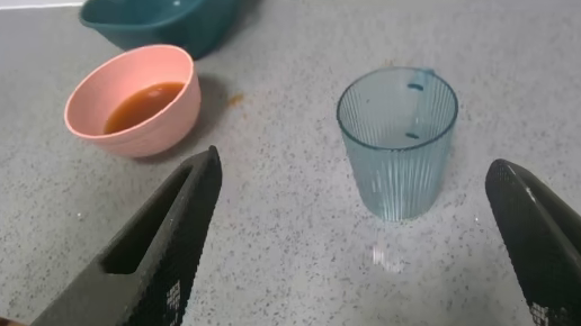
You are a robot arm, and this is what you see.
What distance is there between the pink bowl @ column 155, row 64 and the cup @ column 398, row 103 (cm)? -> The actual distance between the pink bowl @ column 155, row 64 and the cup @ column 398, row 103 is close to 31.1 centimeters.
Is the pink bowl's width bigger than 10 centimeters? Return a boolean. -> True
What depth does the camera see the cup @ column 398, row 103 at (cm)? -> The z-distance from the camera to the cup @ column 398, row 103 is 30.9 centimeters.
